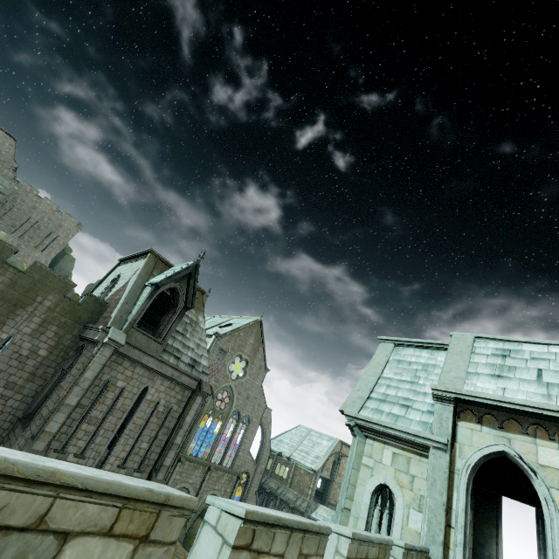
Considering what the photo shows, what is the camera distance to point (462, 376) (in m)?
9.57

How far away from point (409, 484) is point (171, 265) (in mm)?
18161

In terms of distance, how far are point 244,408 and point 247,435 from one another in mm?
4019

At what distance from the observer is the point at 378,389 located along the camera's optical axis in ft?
38.9

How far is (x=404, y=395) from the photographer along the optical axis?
11094 mm

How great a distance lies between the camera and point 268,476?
161ft

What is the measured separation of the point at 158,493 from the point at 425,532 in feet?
29.8

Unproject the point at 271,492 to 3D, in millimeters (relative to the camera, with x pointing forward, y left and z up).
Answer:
(45969, 1365, -34979)

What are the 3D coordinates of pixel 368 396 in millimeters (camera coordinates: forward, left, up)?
(11539, -3660, -4850)

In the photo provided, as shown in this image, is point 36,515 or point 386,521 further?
point 386,521

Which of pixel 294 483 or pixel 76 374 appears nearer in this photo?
pixel 76 374

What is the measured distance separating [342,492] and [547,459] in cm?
611

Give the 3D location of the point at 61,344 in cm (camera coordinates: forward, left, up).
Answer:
(1631, 1272, -380)

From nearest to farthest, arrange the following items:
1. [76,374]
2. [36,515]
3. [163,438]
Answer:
[36,515] < [76,374] < [163,438]

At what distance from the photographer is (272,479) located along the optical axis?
4834 centimetres

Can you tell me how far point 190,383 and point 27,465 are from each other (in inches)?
699

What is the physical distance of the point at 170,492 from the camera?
2.59 meters

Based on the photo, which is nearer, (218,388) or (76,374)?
(76,374)

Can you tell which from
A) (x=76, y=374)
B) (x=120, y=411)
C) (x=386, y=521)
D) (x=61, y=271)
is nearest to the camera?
(x=386, y=521)

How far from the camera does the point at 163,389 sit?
56.1ft

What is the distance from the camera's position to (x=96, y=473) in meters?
2.31

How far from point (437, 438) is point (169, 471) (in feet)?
50.7

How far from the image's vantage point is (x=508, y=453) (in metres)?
8.15
